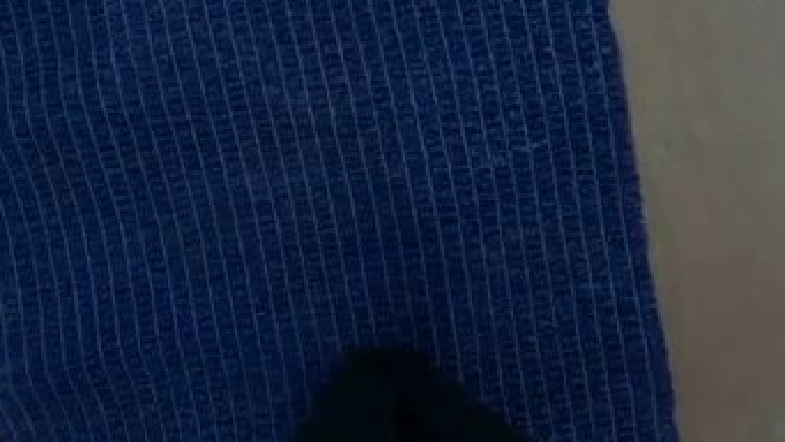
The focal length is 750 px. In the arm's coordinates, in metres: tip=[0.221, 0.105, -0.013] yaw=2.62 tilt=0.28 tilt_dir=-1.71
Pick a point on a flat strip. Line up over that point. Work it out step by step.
Flat strip: pixel (272, 139)
Going straight down, the gripper lands at: (395, 382)
Gap right in the picture ≈ -0.017 m
Gap up in the picture ≈ 0.035 m
Picture right, in the arm's axes = (cos(yaw), sin(yaw)) = (cos(2.62), sin(2.62)) = (-0.867, 0.498)
Picture up, in the arm's axes = (-sin(yaw), cos(yaw)) = (-0.498, -0.867)
Move = gap right × picture right + gap up × picture up = -0.017 × (-0.867, 0.498) + 0.035 × (-0.498, -0.867) = (-0.003, -0.039) m
New position = tip + move = (0.221, 0.105) + (-0.003, -0.039) = (0.218, 0.066) m
Distance to move = √((-0.003)² + (-0.039)²) = 0.039 m
Lined up before the move (within 0.02 m)? 0.039 ≥ 0.02, so no
